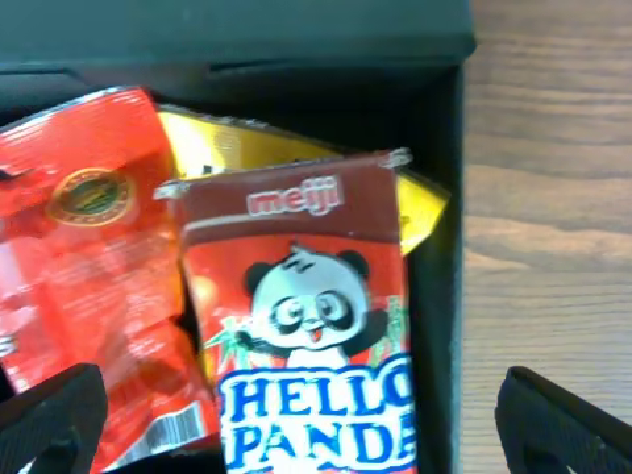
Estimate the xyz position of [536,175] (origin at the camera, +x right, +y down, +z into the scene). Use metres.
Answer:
(0.109, -0.030, 0.215)

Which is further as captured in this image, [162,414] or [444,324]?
[162,414]

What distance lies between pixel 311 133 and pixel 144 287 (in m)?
0.102

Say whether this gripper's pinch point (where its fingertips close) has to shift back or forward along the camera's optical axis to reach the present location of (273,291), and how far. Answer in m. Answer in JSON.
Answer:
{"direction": "forward", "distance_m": 0.025}

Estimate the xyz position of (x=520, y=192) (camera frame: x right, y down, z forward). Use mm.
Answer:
(101, -22, 216)

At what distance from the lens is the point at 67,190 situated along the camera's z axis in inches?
5.72

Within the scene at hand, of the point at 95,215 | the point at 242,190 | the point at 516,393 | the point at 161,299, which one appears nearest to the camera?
the point at 516,393

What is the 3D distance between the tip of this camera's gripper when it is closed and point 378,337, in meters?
0.036

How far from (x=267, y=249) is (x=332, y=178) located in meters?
0.027

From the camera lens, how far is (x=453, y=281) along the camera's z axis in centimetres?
14.0

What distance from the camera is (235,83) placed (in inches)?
5.67

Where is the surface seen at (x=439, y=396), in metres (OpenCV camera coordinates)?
(0.043, 0.056, 0.150)

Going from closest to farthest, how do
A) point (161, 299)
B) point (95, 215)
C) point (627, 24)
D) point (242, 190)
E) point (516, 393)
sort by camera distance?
point (516, 393) < point (242, 190) < point (95, 215) < point (161, 299) < point (627, 24)

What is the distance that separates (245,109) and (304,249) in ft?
0.288

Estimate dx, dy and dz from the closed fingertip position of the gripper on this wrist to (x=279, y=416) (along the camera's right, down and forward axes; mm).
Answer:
(-6, 19, 29)

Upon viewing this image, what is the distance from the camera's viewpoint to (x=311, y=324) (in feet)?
0.398

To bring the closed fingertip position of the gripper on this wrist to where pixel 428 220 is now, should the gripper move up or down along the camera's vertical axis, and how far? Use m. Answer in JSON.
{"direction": "up", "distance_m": 0.040}

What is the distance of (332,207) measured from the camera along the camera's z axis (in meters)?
0.119

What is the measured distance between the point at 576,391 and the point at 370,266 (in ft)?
0.604

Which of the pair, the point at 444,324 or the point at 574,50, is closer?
the point at 444,324

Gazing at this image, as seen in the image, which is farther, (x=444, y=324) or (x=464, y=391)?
(x=464, y=391)

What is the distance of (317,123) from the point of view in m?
0.200

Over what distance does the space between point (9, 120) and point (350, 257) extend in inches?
6.13

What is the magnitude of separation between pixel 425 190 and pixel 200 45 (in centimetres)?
8.3

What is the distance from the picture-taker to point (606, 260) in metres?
0.224

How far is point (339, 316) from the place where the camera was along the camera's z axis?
0.121m

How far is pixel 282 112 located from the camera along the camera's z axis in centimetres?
19.0
